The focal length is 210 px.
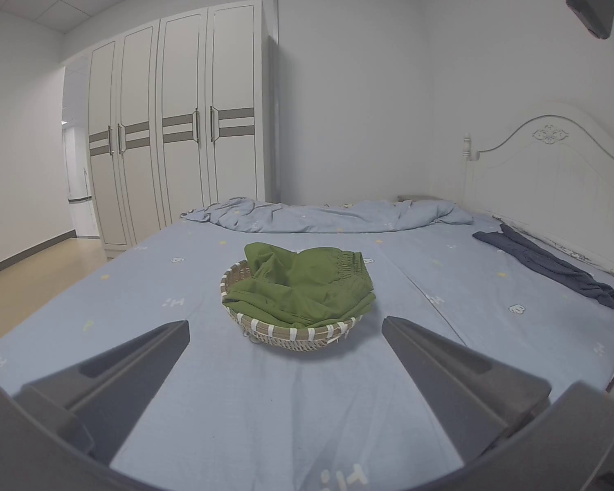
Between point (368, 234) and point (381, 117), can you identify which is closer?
point (368, 234)

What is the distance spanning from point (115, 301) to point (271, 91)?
6.220 feet

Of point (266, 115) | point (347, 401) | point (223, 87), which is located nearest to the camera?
point (347, 401)

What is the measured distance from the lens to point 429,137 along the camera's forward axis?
5.833ft

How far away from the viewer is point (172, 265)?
593mm

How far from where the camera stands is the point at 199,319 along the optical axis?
15.44 inches

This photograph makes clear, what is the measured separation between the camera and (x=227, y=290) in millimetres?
387

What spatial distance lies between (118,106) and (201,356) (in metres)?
1.91

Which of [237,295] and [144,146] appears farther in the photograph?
[144,146]

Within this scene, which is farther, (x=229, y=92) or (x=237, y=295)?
(x=229, y=92)

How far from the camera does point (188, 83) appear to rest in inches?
41.08

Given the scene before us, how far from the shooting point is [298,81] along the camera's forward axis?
5.011ft

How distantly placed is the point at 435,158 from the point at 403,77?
0.84m

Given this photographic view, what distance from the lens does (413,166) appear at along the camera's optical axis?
6.159ft

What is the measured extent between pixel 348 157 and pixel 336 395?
188.0 cm

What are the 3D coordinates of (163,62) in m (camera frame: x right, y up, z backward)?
(-1.003, 1.289, -0.943)

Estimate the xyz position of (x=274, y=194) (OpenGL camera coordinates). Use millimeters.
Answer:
(-299, 477, -1913)

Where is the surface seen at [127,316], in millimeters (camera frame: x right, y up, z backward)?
(-388, -169, -359)

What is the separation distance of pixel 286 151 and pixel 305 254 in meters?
1.55

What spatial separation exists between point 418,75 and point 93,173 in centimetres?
314.6

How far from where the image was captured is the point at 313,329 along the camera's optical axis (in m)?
0.29

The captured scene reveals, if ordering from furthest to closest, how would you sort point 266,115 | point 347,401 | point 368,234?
point 266,115, point 368,234, point 347,401

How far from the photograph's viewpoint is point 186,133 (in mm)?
1184
